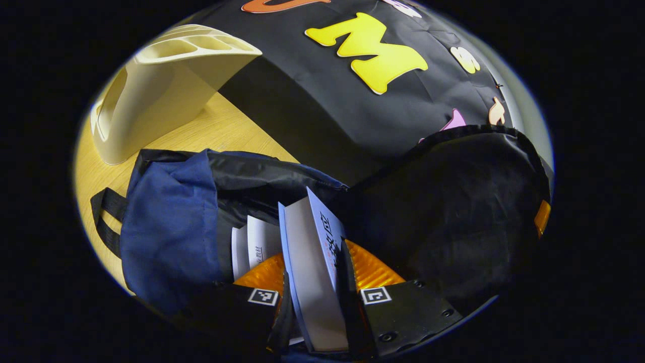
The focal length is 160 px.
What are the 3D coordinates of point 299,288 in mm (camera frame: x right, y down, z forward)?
(-16, 85, 91)

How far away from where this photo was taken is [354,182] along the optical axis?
567 mm

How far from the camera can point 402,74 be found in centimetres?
33.8

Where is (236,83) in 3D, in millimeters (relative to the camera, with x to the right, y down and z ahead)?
(-243, -327, 321)

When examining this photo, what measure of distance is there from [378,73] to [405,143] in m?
0.267

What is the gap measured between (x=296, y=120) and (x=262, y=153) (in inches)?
5.63

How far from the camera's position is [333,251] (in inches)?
4.68

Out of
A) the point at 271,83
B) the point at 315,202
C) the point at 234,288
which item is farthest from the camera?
the point at 271,83

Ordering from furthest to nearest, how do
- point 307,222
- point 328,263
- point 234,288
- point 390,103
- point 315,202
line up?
point 390,103
point 315,202
point 307,222
point 328,263
point 234,288

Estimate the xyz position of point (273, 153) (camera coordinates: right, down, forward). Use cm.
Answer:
(-14.0, -10.2, 44.3)

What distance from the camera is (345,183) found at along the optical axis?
574mm

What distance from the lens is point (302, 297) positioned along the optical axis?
0.280ft

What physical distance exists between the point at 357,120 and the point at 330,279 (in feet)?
1.448

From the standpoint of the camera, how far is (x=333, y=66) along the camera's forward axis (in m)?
0.332

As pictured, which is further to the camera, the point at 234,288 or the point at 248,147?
the point at 248,147

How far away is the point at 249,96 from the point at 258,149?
0.192m

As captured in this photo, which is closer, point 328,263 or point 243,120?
point 328,263

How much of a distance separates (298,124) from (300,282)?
43.5 cm

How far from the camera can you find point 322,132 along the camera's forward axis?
0.443m

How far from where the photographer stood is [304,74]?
33.8 centimetres

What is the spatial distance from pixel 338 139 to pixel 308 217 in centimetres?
37.5

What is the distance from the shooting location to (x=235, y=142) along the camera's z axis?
0.307m

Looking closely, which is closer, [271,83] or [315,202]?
[315,202]
